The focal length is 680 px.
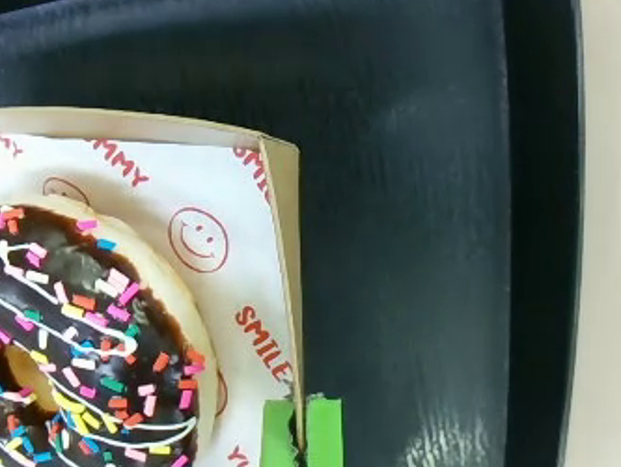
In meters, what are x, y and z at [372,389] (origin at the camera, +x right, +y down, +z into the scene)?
(0.025, 0.063, 0.269)

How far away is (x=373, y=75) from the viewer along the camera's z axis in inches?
8.93

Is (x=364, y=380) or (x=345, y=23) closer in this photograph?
(x=345, y=23)

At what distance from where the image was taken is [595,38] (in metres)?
0.224

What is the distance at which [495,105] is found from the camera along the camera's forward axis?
0.230m

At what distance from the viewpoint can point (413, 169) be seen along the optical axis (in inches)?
9.36

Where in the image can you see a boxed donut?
[55,357]

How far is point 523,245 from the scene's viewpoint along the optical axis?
0.242 meters

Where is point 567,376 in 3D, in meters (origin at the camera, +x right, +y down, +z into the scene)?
(0.097, 0.053, 0.239)

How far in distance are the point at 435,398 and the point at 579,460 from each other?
0.086 m

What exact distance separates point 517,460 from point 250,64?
0.198 metres

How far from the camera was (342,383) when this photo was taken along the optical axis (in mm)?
268

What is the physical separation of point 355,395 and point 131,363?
0.451 ft

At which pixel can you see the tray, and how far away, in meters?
(437,169), 0.238 meters

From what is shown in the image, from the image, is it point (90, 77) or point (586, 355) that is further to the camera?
point (586, 355)

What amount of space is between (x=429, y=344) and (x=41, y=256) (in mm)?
162

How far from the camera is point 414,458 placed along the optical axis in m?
0.281

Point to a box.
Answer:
[273,195]

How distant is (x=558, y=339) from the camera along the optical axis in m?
0.238
